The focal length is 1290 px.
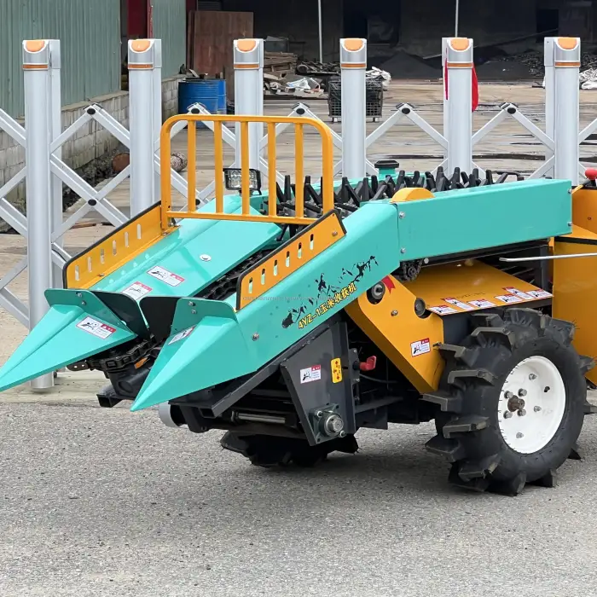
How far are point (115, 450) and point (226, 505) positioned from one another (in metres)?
1.07

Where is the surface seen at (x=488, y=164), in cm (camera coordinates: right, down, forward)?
(278, -197, 1884)

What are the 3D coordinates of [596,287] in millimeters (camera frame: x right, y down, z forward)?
(1386, -50, 5984)

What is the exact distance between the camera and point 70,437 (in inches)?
257

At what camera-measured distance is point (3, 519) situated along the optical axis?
206 inches

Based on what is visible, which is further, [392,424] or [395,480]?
[392,424]

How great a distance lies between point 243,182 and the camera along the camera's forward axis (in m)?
5.43

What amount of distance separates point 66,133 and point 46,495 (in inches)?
101

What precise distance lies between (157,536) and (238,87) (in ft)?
11.3

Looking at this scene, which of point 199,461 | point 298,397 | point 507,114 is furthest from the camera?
point 507,114

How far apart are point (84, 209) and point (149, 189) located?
1.31 ft

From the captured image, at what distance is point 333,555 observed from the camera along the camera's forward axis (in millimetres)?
4766

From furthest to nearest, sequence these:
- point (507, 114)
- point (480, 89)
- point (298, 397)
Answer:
1. point (480, 89)
2. point (507, 114)
3. point (298, 397)

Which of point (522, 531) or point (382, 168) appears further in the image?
point (382, 168)

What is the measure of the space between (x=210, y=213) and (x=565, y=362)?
167 cm

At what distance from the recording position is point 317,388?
200 inches

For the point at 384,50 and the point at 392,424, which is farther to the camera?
the point at 384,50

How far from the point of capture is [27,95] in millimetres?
7445

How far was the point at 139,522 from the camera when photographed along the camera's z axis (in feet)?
17.0

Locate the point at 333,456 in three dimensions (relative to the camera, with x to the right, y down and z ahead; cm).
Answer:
(17, 77, 622)

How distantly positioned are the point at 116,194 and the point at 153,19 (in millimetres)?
11538

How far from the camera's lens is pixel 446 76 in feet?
25.7

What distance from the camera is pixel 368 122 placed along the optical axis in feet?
93.1
